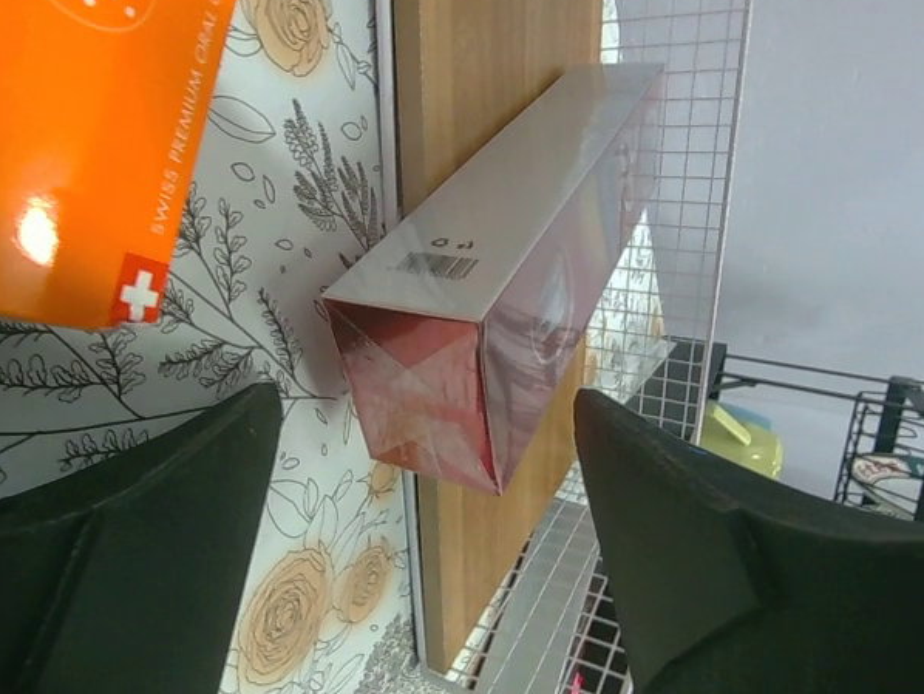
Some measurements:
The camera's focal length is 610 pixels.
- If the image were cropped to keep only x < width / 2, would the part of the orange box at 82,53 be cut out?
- No.
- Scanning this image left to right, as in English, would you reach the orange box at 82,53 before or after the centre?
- Before.
